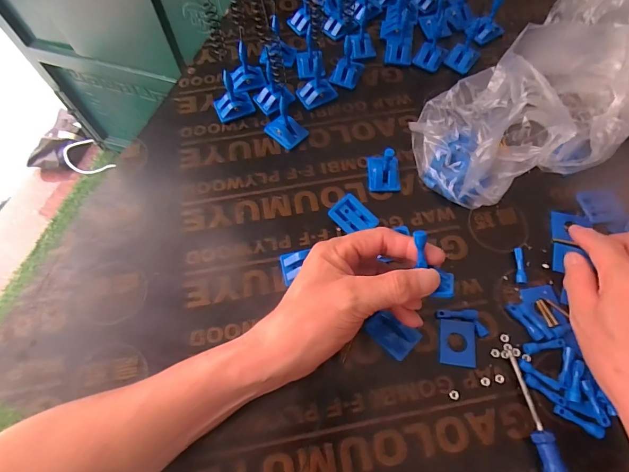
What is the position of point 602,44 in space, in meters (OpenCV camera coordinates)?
(0.303, -0.202, 0.394)

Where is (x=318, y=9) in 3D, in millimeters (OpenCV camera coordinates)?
(6, -317, 524)

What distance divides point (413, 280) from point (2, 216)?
1.71m

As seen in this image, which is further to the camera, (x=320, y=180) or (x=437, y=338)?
(x=320, y=180)

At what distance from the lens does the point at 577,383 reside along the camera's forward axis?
12.95 inches

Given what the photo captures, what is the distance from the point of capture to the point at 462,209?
41.0 centimetres

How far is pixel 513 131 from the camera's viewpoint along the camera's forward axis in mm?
444

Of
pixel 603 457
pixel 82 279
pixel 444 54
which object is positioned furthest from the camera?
pixel 444 54

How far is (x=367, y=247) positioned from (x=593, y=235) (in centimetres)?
21.7

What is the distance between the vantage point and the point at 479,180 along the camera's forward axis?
371 mm

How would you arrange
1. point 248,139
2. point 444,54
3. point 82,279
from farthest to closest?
point 444,54 → point 248,139 → point 82,279

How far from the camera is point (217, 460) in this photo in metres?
0.31

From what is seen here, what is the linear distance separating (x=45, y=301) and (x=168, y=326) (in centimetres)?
14.1

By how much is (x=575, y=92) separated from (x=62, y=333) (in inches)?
23.59

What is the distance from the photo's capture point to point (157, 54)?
0.91 m

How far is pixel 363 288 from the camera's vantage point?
268 mm

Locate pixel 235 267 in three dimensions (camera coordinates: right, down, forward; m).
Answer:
(-0.081, 0.032, 0.383)

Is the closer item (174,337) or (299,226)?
(174,337)

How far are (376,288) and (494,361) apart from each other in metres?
0.16

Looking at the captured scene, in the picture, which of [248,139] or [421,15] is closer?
[248,139]

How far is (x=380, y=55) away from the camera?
503 mm

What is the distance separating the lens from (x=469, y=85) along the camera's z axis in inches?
15.80
